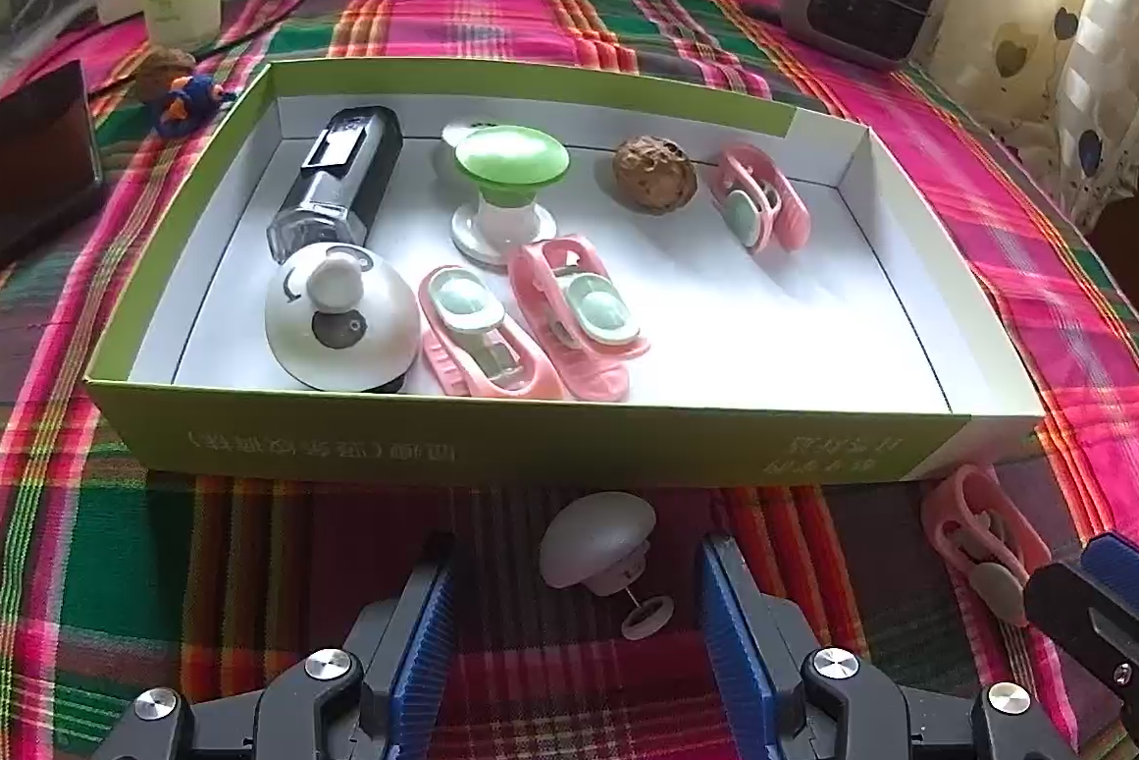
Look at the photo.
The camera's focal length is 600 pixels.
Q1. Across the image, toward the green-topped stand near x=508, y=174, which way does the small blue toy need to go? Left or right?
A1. Right

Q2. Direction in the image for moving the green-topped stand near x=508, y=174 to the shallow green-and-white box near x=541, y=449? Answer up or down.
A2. Down

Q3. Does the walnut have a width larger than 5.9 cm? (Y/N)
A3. N

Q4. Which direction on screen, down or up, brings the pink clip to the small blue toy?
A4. Up

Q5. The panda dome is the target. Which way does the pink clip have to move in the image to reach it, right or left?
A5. Left

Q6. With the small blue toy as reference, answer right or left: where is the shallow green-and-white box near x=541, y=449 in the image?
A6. Right

